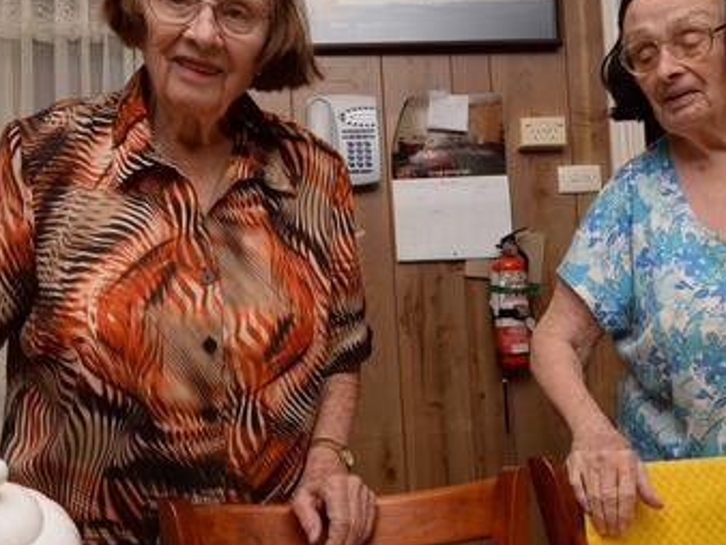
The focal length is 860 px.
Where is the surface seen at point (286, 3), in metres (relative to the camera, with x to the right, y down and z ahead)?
(-0.11, -0.38, 1.21)

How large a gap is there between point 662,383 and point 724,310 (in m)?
0.15

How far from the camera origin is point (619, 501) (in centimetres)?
97

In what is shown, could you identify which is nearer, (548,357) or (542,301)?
(548,357)

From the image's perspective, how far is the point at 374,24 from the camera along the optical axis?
246 cm

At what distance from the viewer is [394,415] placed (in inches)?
96.1

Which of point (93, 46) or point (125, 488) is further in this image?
point (93, 46)

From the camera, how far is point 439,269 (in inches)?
97.2

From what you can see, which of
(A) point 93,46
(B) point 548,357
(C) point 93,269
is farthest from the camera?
(A) point 93,46

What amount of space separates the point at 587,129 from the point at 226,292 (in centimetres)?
177

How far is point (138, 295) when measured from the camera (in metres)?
1.04

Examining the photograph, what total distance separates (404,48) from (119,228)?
1592 millimetres

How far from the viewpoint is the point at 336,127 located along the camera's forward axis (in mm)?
2400

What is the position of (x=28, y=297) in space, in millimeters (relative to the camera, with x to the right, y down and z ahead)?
(-431, 32, 1079)

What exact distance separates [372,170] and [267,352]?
1.38 metres

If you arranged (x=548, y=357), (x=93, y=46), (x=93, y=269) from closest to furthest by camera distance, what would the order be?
(x=93, y=269) < (x=548, y=357) < (x=93, y=46)

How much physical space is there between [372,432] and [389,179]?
2.37ft

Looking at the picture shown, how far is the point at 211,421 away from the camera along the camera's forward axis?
3.48ft

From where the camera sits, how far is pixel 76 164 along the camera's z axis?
108 centimetres

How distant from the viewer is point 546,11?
2.56 meters

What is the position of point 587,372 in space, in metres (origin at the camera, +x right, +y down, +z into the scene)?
(0.66, 0.29, 2.57)

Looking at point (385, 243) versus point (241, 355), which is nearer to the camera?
point (241, 355)

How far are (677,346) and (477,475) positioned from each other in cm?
125
